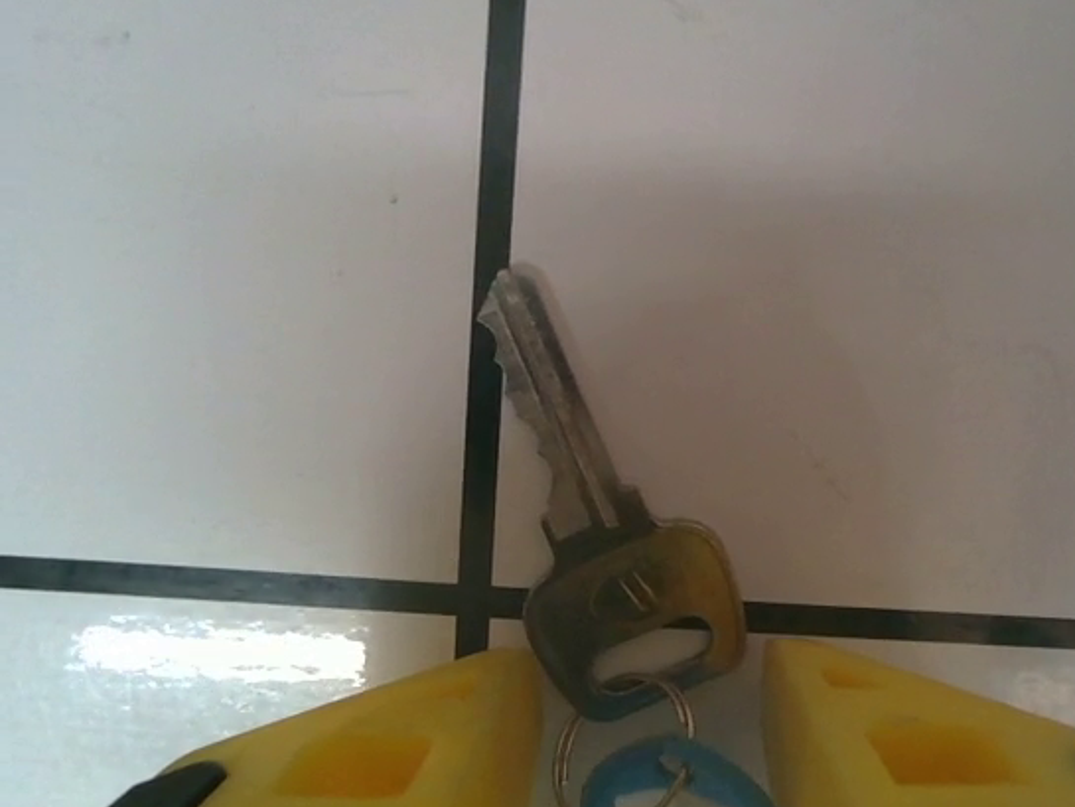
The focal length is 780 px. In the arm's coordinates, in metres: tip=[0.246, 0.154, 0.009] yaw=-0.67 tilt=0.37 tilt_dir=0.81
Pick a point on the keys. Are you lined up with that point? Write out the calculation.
Keys: at (628, 594)
Spot straight below the gripper: (647, 681)
Error right in the picture ≈ -0.002 m
Error up in the picture ≈ 0.011 m
Picture right, in the arm's axes = (cos(yaw), sin(yaw)) = (cos(-0.67), sin(-0.67)) = (0.784, -0.621)
Picture up, in the arm's axes = (-sin(yaw), cos(yaw)) = (0.621, 0.784)
Move = error right · picture right + error up · picture up = -0.002 · (0.784, -0.621) + 0.011 · (0.621, 0.784) = (0.005, 0.010) m
New position = tip + move = (0.246, 0.154) + (0.005, 0.010) = (0.251, 0.164) m
Distance to move = √(0.005² + 0.010²) = 0.011 m
Lined up (within 0.02 m)? 0.011 < 0.02, so yes
